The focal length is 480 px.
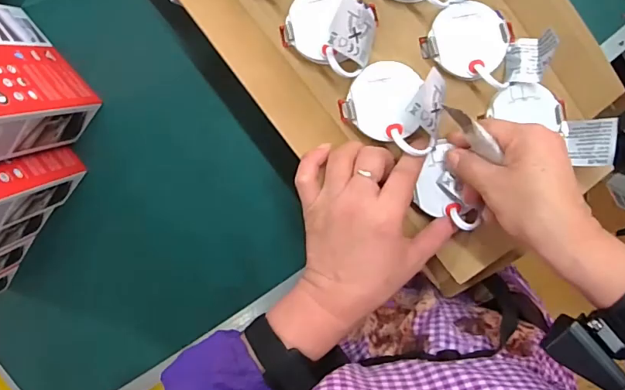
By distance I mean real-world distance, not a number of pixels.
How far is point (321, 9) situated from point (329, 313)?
0.739ft

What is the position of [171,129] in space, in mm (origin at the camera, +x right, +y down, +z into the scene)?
(-148, -68, 481)

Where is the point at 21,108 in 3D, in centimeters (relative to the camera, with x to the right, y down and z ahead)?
(-25.2, -7.2, 35.1)

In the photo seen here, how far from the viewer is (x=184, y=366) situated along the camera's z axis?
1.092ft

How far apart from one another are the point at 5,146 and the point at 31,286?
10.96 inches

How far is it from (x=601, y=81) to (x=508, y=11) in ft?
0.33

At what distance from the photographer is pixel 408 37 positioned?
35.4 centimetres

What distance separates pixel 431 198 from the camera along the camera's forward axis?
14.48 inches

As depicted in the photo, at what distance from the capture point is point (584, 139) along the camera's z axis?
0.33 m

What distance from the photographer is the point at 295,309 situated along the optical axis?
33.6cm

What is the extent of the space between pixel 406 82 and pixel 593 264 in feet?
0.63

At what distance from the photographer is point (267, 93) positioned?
0.36 meters

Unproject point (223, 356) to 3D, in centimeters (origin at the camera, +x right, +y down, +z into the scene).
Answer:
(-6.4, 11.7, 32.6)

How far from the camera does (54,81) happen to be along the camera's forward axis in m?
0.42

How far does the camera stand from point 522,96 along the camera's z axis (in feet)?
1.10

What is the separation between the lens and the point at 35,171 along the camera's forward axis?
0.42 meters
